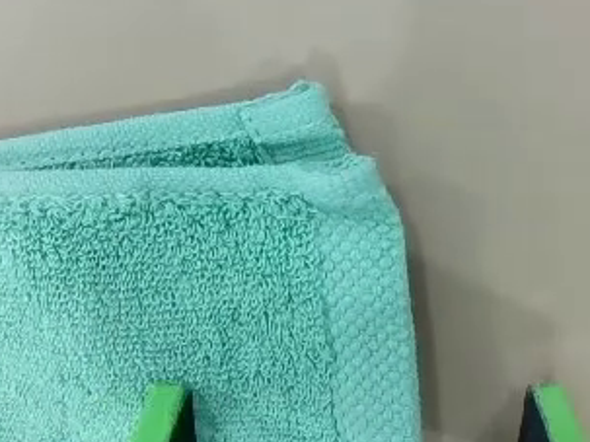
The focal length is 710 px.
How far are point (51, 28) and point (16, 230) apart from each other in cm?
4.5

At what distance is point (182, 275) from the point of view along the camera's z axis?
142 mm

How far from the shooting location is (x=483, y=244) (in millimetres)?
138

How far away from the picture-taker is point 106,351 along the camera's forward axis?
152 mm

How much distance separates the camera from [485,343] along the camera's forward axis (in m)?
0.144

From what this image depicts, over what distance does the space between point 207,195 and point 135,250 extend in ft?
0.066

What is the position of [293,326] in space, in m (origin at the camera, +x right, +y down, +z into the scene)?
(-0.001, 0.021, 0.141)

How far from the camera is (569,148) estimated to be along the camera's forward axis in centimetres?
12.9

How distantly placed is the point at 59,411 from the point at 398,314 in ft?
0.281

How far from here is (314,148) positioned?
0.432 ft

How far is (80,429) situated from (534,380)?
10.6 cm

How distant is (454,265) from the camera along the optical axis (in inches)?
5.53

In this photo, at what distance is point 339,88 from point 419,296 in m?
0.046

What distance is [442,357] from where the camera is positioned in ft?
0.481

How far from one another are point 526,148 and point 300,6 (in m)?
0.052

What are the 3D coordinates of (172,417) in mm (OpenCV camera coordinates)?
(-23, 37, 127)

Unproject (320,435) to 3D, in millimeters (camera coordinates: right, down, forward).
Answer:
(5, 46, 146)

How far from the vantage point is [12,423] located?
0.545ft
